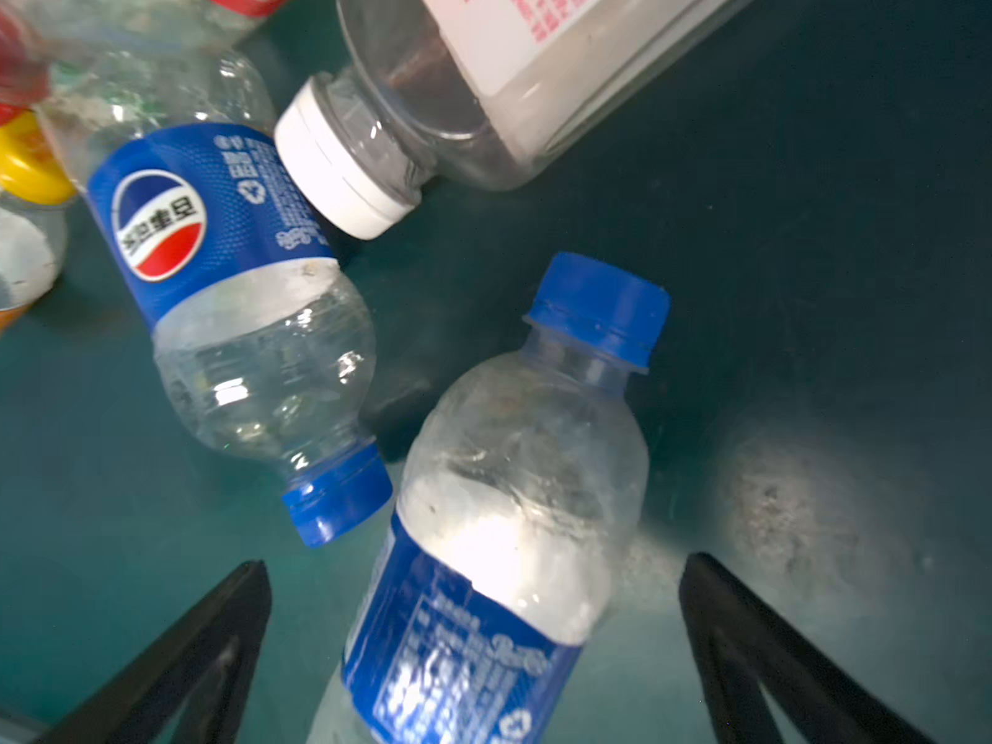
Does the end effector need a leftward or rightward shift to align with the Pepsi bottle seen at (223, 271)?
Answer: The side of the gripper that the Pepsi bottle seen at (223, 271) is on is the left.
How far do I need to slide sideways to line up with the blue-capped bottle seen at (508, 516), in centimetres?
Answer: For the fingers to line up with the blue-capped bottle seen at (508, 516), the hand should shift 1 cm right.
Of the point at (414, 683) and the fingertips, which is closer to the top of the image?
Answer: The fingertips are closer to the top edge than the point at (414, 683).
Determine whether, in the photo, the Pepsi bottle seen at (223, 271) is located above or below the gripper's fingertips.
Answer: In the photo, the Pepsi bottle seen at (223, 271) is above the gripper's fingertips.
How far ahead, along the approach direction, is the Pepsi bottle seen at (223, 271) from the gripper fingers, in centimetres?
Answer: The forward distance from the fingertips along the gripper's pointing direction to the Pepsi bottle seen at (223, 271) is 4 cm.
